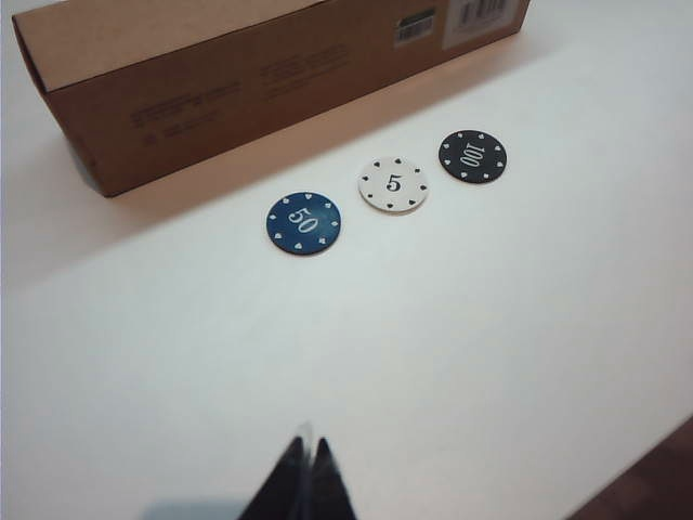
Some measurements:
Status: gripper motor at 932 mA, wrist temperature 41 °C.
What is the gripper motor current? 932 mA
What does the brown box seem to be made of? It seems to be made of cardboard.
Robot self-check: advance 37 cm in gripper direction; still short of the white chip at 392,184? Format: JSON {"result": false}
Camera-to-black chip at 471,155 range in cm? Round it. Format: JSON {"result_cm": 28}
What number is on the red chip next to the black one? That chip is white, and it says 5.
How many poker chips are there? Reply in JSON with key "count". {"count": 3}
